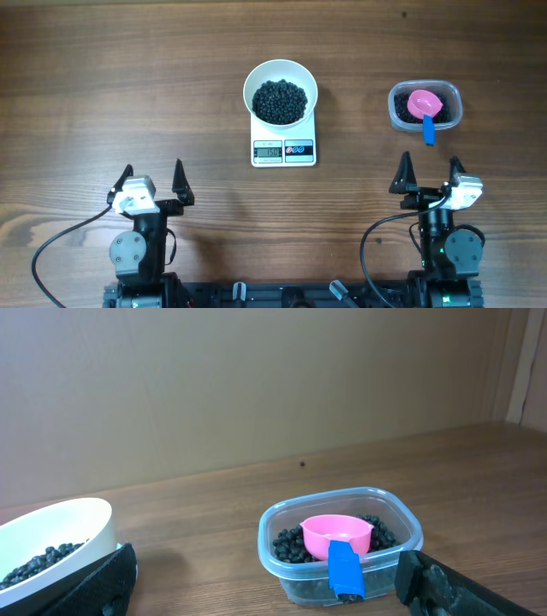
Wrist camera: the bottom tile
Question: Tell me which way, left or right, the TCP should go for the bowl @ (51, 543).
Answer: left

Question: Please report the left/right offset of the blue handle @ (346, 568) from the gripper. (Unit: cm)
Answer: 5.7 to the right

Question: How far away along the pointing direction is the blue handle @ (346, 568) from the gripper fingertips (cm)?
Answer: 8.5

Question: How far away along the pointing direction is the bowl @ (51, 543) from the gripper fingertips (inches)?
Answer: 8.7

